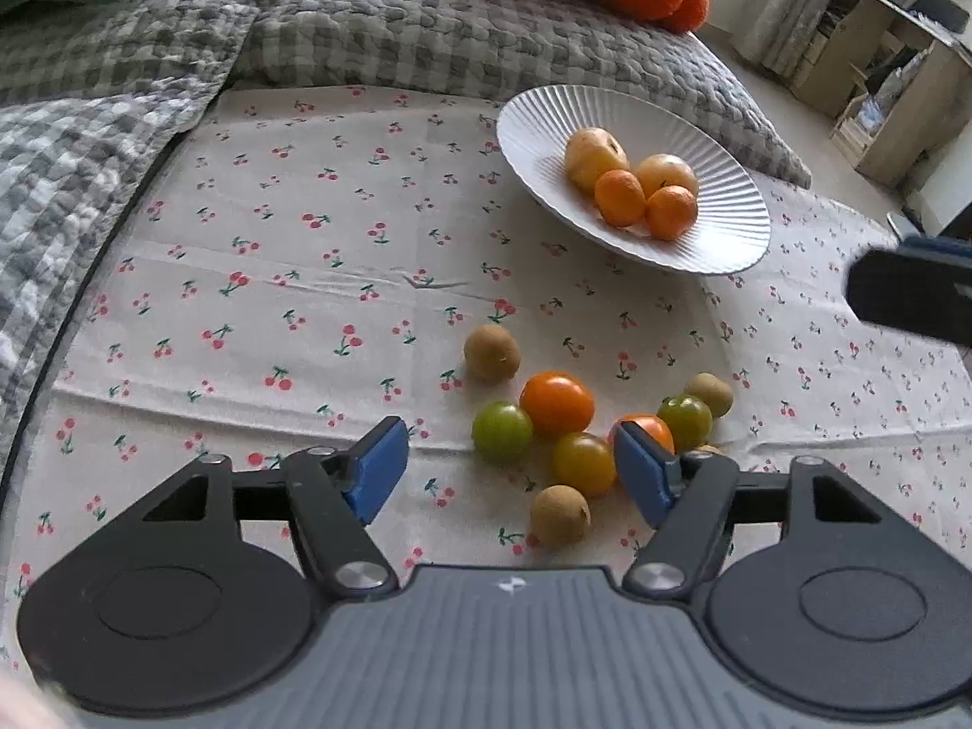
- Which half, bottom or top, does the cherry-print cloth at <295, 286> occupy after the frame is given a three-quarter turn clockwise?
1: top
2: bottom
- 2
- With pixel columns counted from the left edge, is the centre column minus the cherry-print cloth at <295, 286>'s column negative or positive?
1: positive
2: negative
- 1
